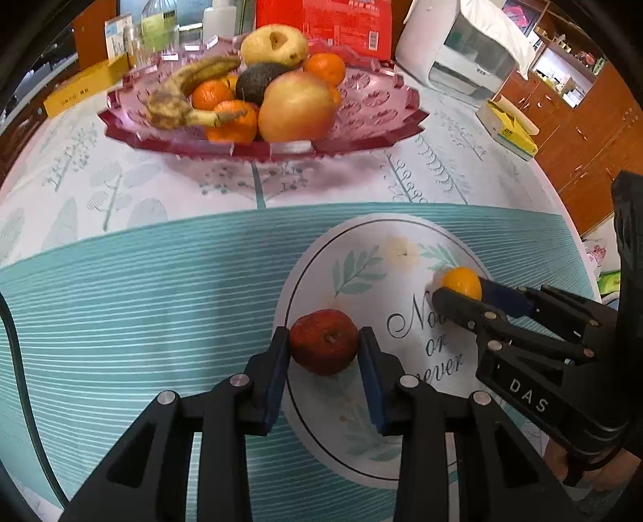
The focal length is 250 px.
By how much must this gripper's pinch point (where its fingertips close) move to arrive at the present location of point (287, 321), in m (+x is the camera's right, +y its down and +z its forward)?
(-0.018, -0.006, 0.009)

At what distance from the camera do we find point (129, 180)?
154 mm

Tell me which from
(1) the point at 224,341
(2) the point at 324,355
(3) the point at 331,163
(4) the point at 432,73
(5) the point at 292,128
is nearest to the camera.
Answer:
(2) the point at 324,355

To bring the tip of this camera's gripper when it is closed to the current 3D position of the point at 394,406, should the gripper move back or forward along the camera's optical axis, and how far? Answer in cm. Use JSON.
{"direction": "back", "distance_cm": 6.3}

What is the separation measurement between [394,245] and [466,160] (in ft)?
0.715

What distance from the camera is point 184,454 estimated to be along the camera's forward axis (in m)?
0.052

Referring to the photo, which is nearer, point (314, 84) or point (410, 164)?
point (314, 84)

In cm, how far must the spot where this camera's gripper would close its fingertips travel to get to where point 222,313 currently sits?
5.7

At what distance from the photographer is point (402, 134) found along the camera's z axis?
131 millimetres

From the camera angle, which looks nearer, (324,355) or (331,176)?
(324,355)

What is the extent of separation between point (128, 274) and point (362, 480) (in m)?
0.196

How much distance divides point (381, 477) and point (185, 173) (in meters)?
0.259

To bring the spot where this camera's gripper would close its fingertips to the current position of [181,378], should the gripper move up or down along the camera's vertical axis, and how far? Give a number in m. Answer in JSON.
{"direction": "down", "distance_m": 0.024}

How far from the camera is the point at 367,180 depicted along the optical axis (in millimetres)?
202

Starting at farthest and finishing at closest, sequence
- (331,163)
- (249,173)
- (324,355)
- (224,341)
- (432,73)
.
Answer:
1. (432,73)
2. (331,163)
3. (249,173)
4. (224,341)
5. (324,355)

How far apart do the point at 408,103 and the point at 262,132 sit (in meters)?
0.124

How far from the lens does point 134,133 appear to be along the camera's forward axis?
0.297ft

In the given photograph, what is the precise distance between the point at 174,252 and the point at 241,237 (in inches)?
1.85

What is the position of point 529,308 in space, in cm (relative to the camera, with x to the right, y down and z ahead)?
(13.7, 2.4, 11.7)

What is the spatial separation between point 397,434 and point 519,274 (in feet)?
0.798

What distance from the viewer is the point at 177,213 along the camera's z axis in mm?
152

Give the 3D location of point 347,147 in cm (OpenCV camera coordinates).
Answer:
(1.3, -6.2, 11.2)

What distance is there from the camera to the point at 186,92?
14.7 centimetres

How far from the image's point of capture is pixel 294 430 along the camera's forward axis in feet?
0.377

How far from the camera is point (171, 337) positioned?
12.1cm

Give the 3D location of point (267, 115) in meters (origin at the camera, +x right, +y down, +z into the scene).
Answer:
(-0.037, -0.110, 0.146)

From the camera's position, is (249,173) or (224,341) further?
(249,173)
